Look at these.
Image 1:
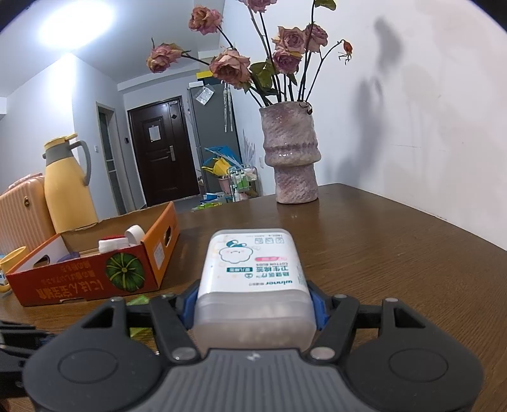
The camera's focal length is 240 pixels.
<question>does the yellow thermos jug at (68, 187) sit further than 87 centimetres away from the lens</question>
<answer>no</answer>
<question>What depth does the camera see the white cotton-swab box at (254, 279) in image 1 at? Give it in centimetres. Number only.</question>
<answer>11.8</answer>
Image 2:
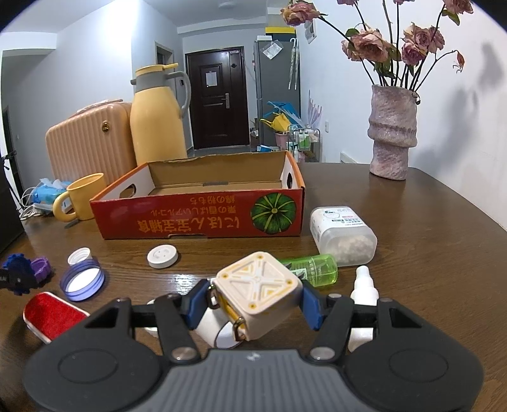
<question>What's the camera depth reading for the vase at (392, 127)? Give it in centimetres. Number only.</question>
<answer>45.7</answer>
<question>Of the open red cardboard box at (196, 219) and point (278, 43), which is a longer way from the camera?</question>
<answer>point (278, 43)</answer>
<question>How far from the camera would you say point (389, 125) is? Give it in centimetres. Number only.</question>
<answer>46.1</answer>
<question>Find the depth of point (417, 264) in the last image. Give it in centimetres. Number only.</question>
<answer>25.4</answer>
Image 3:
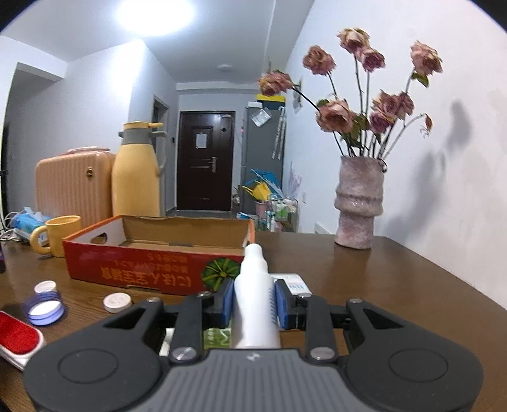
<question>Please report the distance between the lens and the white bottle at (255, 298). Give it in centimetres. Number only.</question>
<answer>11.8</answer>
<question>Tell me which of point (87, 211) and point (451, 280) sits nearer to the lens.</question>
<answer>point (451, 280)</answer>
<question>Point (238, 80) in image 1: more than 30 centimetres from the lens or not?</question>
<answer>yes</answer>
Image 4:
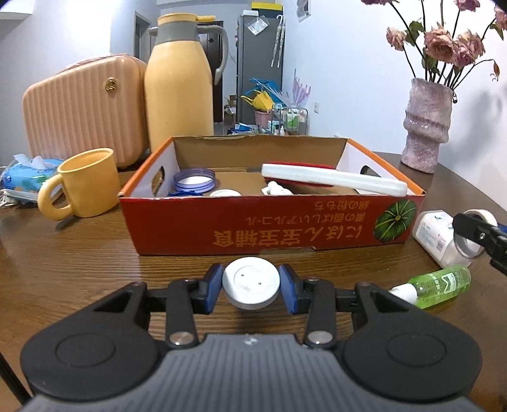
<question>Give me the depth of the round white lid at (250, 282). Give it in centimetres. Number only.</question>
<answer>13.4</answer>
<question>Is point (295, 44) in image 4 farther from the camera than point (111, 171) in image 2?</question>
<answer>yes</answer>
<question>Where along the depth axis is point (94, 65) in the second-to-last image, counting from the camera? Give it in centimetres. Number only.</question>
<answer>210.6</answer>
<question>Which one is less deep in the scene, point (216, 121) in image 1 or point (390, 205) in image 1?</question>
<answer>point (390, 205) in image 1</answer>
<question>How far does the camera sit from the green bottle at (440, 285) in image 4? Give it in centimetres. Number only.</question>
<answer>15.7</answer>
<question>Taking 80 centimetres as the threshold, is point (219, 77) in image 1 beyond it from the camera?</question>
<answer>no</answer>
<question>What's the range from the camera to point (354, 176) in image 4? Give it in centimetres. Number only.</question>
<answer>24.7</answer>
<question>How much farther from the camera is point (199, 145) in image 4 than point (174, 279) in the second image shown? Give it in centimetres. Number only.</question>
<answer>13.6</answer>
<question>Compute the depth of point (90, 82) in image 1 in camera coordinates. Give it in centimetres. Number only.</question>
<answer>235.8</answer>
